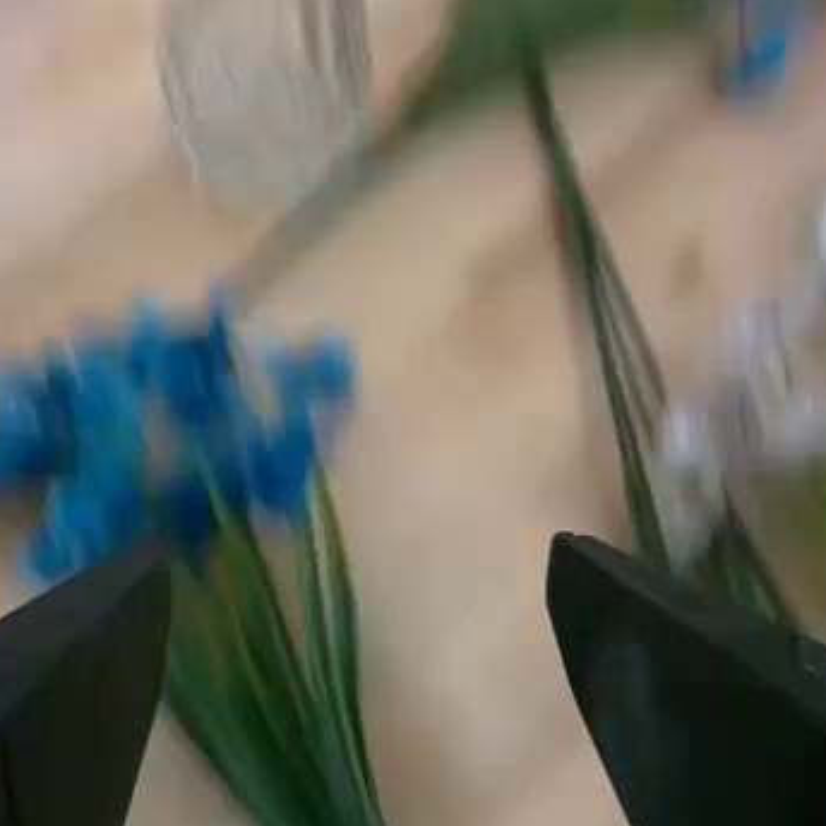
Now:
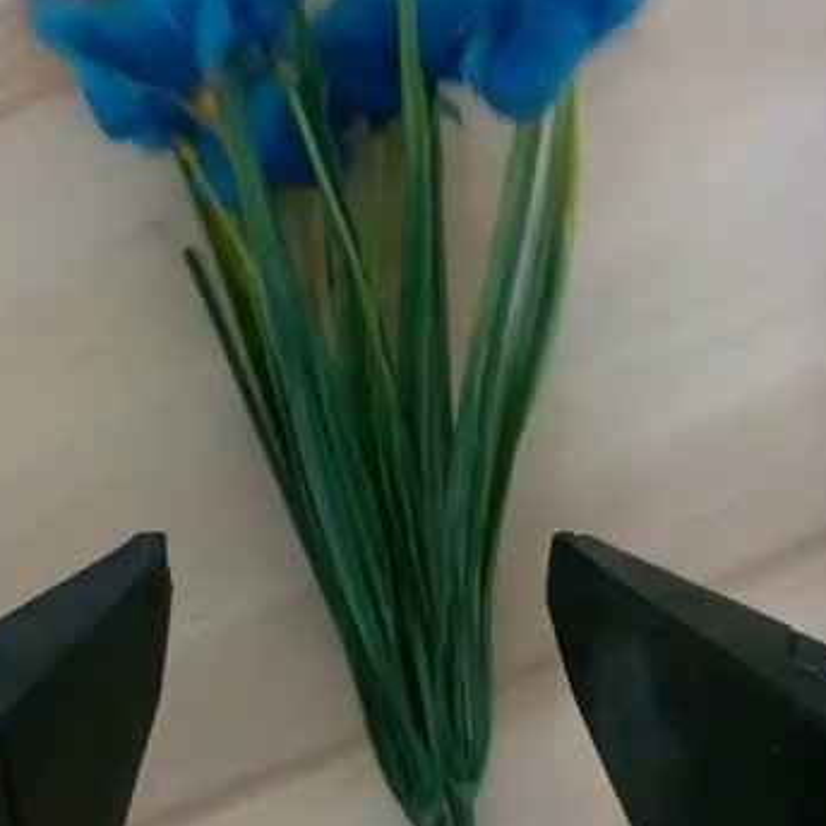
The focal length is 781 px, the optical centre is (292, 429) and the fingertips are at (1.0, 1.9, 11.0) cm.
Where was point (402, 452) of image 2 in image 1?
[294, 721]
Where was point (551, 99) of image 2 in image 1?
[308, 491]
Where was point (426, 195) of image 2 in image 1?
[250, 559]
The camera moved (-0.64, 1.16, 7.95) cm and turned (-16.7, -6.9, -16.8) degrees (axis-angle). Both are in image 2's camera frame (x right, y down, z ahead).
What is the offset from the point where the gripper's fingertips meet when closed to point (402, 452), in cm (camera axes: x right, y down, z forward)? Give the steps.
Same point in image 1: (294, 721)
Lens distortion: small
With the camera's turn undone = (294, 721) rotated by (16.7, 6.9, 16.8) degrees = (337, 486)
Parallax in x = 337 - 402 = -65 px
Pixels from centre = 337 - 292 = 45 px
Depth = (focal length · move right - pixels from centre · move ahead) / parallax = (781 · (-0.64) - 45 · 7.95) / (-65) = (-499.84 - 357.75) / (-65) = -857.59 / (-65) = 13.2 cm
Right of the camera = (x - centre x) · depth / focal length = (402 - 292) · 13.2 / 781 = 1.9 cm
Down from the camera = (y - centre y) · depth / focal length = (452 - 429) · 13.2 / 781 = 0.4 cm
Offset = (right, down, depth) - fingertips = (1.9, 0.4, 13.2) - (1.0, 1.9, 11.0) = (0.9, -1.5, 2.2) cm
Between the fingers? no
